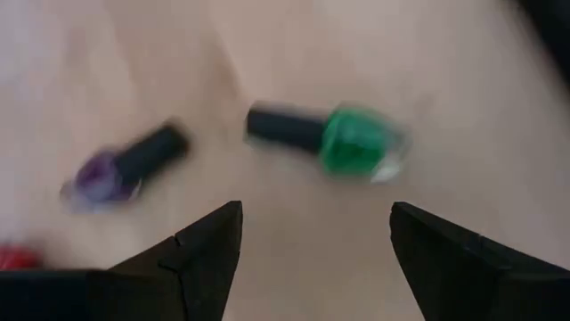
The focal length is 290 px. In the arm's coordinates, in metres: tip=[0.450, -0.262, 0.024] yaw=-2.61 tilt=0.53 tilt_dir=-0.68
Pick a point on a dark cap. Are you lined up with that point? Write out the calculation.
Dark cap: pixel (286, 128)
Spot straight below the gripper: (315, 209)
Offset right in the picture ≈ -0.009 m
Offset up in the picture ≈ 0.030 m
Picture right, in the arm's axes = (cos(yaw), sin(yaw)) = (cos(-2.61), sin(-2.61)) = (-0.862, -0.507)
Picture up, in the arm's axes = (-sin(yaw), cos(yaw)) = (0.507, -0.862)
Move = offset right × picture right + offset up × picture up = -0.009 × (-0.862, -0.507) + 0.030 × (0.507, -0.862) = (0.023, -0.021) m
New position = tip + move = (0.450, -0.262) + (0.023, -0.021) = (0.473, -0.283) m
Length of the move = √(0.023² + (-0.021)²) = 0.031 m
Lined up (within 0.02 m)? 0.031 ≥ 0.02, so no
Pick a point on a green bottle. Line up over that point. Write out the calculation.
Green bottle: pixel (357, 141)
Spot straight below the gripper: (315, 209)
Offset right in the picture ≈ 0.016 m
Offset up in the picture ≈ 0.024 m
Picture right, in the arm's axes = (cos(yaw), sin(yaw)) = (cos(-2.61), sin(-2.61)) = (-0.862, -0.507)
Picture up, in the arm's axes = (-sin(yaw), cos(yaw)) = (0.507, -0.862)
Move = offset right × picture right + offset up × picture up = 0.016 × (-0.862, -0.507) + 0.024 × (0.507, -0.862) = (-0.002, -0.029) m
New position = tip + move = (0.450, -0.262) + (-0.002, -0.029) = (0.448, -0.291) m
Length of the move = √((-0.002)² + (-0.029)²) = 0.029 m
Lined up to begin with (within 0.02 m)? 0.029 ≥ 0.02, so no
